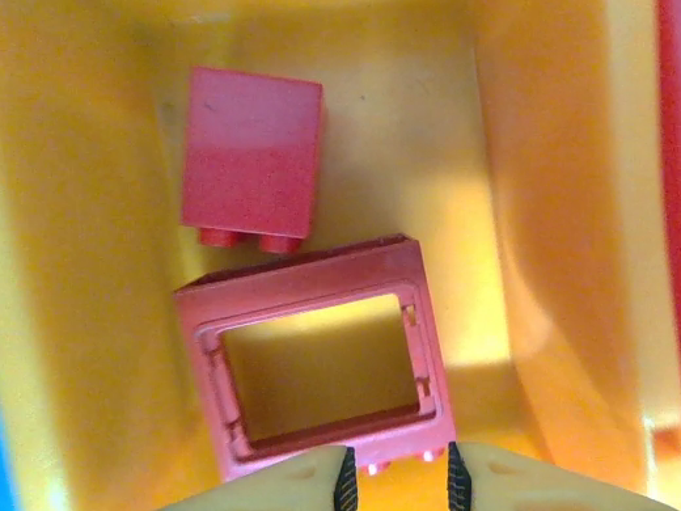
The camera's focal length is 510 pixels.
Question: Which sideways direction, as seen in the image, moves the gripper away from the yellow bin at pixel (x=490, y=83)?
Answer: Left.

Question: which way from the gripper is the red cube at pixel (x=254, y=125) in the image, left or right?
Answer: Left.

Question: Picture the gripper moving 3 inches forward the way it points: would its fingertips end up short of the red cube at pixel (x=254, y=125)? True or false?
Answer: False.

